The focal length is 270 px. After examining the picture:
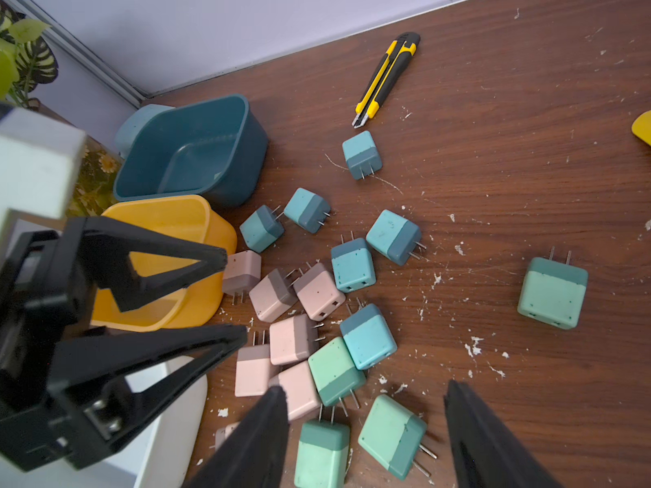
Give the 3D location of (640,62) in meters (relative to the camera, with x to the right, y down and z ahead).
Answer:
(0.368, -0.199, 0.277)

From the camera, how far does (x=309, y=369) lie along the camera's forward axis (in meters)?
0.28

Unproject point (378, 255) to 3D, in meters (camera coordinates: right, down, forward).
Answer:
(0.066, 0.013, 0.326)

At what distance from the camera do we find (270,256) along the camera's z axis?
40.1cm

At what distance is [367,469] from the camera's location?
0.24m

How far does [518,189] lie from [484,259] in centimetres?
8.8

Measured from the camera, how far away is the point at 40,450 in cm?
14.7

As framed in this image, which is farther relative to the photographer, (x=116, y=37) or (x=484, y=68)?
(x=116, y=37)

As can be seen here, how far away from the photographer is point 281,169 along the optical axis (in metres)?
0.47

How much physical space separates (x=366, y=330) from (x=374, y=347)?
0.057 feet

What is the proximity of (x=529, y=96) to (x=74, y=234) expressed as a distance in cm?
46.5

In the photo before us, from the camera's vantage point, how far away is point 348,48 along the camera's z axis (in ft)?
1.76

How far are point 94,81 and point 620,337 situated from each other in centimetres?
102.0

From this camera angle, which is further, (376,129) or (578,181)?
(376,129)

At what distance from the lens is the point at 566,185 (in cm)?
26.0

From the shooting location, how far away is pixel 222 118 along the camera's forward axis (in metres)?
0.50

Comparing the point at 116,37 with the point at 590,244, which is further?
the point at 116,37
